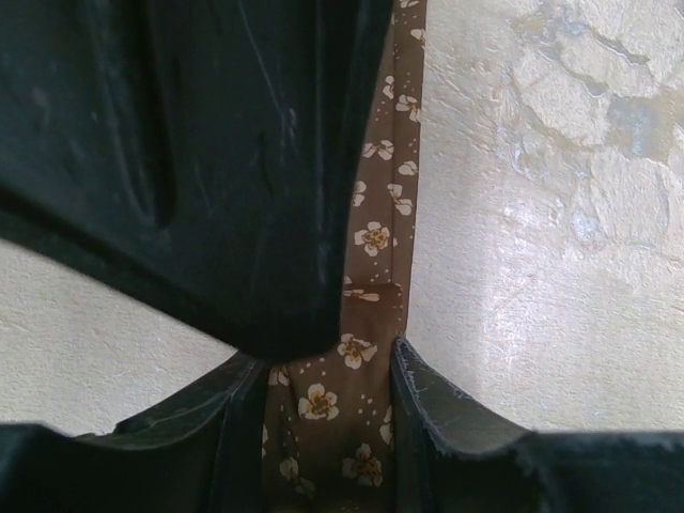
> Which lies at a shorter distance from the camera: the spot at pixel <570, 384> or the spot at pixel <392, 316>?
The spot at pixel <392, 316>
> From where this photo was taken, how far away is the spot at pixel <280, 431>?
0.106 m
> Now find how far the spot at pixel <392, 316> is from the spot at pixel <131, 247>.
0.077 m
